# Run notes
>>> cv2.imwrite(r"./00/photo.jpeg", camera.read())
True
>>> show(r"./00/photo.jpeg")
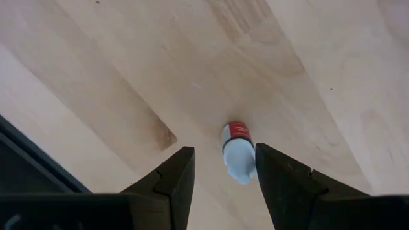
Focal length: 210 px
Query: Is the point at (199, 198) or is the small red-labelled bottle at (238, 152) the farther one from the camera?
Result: The point at (199, 198)
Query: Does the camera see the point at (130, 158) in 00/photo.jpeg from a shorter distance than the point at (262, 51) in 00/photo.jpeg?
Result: No
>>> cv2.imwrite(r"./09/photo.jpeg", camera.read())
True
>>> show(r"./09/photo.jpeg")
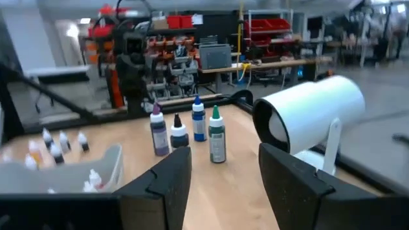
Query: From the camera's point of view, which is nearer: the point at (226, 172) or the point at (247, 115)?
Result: The point at (226, 172)
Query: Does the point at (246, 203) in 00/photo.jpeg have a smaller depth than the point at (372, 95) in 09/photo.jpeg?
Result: Yes
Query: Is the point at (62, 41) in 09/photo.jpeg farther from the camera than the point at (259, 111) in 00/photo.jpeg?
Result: Yes
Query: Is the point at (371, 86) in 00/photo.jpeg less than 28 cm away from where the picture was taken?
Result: Yes
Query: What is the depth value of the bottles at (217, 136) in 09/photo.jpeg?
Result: 41.6 cm
